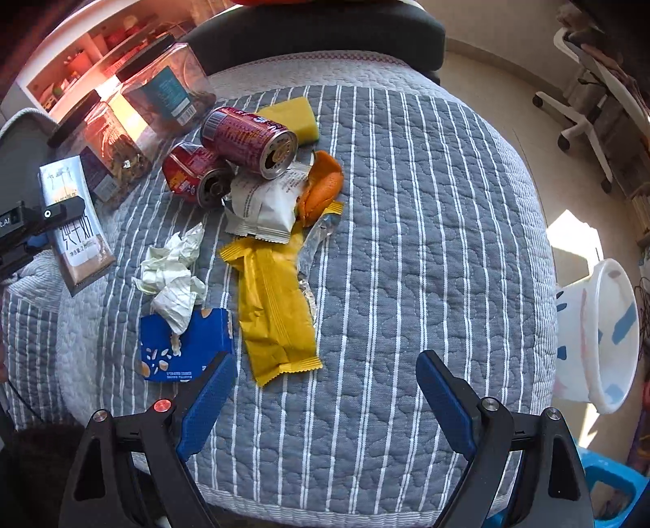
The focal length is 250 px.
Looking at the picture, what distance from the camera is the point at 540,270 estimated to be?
0.186 meters

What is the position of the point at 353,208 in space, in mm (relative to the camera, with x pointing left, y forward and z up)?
(-24, 220, 69)

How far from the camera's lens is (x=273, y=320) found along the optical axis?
0.589ft

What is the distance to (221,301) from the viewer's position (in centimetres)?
20.5

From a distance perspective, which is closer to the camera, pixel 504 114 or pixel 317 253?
pixel 317 253

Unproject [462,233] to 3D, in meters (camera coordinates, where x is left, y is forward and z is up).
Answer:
(-0.126, 0.204, 0.047)

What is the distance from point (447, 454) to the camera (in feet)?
0.513

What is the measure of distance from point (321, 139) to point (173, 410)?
0.902 feet

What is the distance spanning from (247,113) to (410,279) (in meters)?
0.207

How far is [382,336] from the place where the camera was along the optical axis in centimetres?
18.7

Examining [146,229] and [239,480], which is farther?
[146,229]

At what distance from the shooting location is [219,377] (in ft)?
0.295

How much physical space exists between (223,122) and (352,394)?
0.834 feet

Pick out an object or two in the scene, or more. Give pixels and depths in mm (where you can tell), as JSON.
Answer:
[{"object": "small blue box", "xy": [185, 343], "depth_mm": 173}, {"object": "long yellow wrapper", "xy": [276, 313], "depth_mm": 180}, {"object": "white bin", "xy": [597, 333]}, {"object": "orange peel", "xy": [321, 191], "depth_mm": 207}, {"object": "yellow sponge", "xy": [295, 116], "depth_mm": 220}, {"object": "crumpled tissue", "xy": [175, 280], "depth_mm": 177}]

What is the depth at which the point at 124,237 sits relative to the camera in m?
0.236

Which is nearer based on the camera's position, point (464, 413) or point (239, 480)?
point (464, 413)

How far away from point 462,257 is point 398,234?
63mm

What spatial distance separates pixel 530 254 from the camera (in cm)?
19.2
